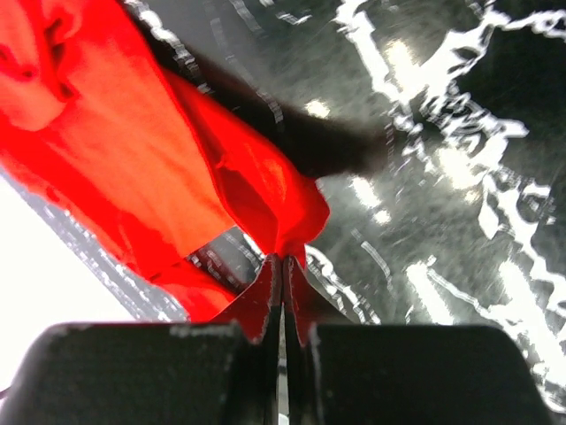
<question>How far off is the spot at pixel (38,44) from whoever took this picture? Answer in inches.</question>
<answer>The spot at pixel (38,44) appears at a camera distance of 8.7 inches.</answer>
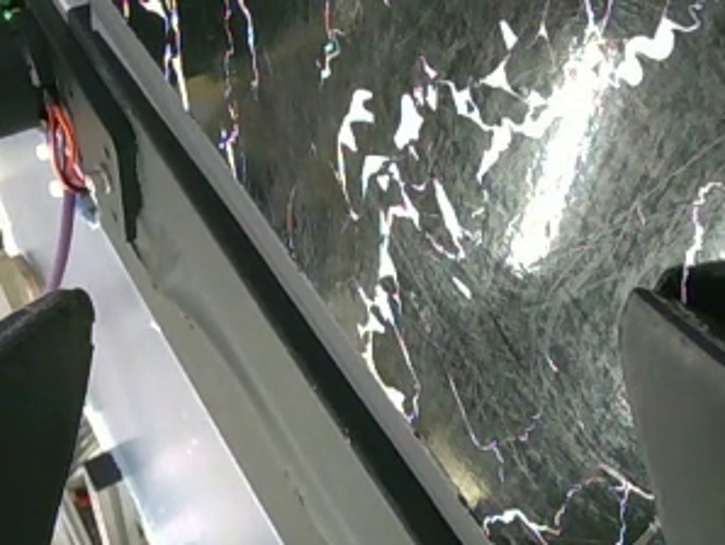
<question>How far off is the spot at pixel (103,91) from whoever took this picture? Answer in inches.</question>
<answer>The spot at pixel (103,91) appears at a camera distance of 15.1 inches.</answer>
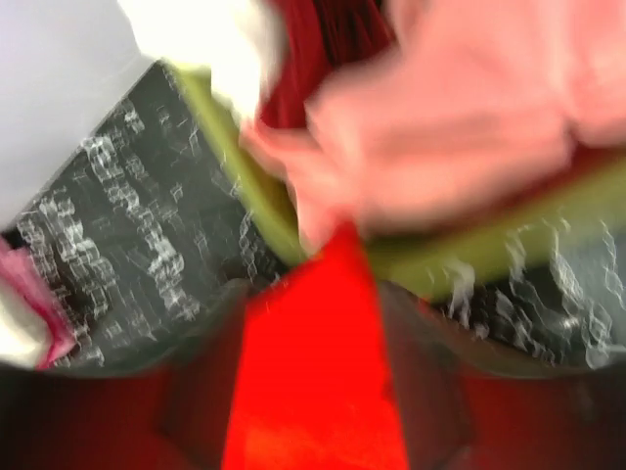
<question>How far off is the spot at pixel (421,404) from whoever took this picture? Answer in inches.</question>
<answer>The spot at pixel (421,404) appears at a camera distance of 3.7 inches.</answer>
